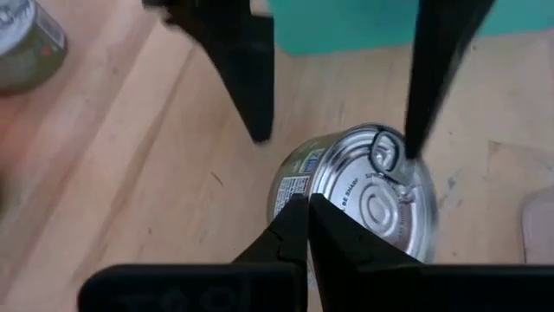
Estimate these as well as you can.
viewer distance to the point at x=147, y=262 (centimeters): 17.4
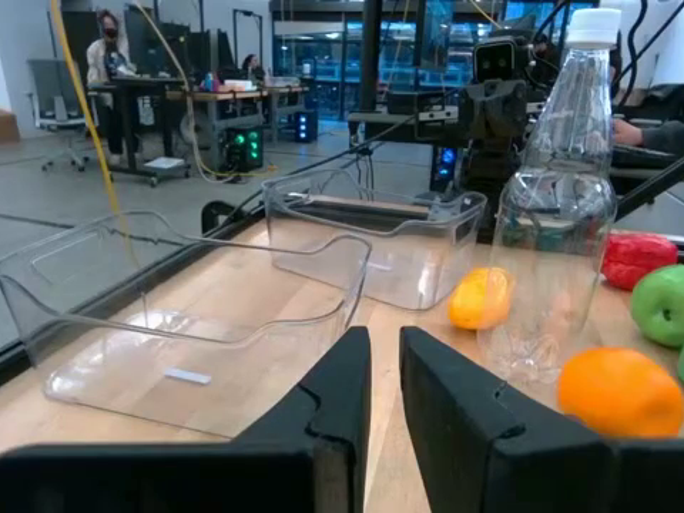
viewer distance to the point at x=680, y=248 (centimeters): 68.2
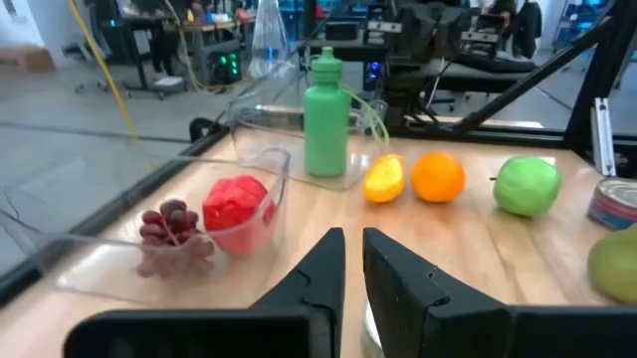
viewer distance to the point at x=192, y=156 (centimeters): 59.3
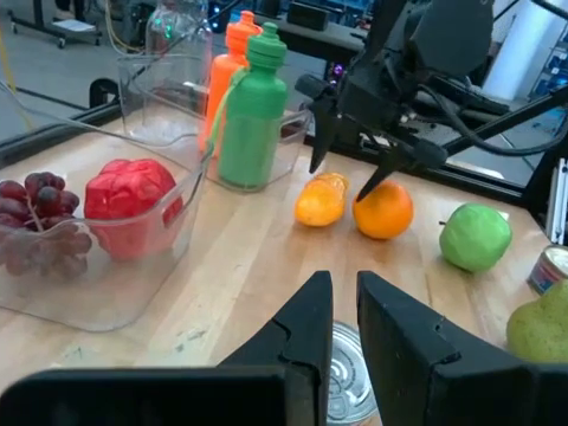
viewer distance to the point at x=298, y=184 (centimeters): 56.8
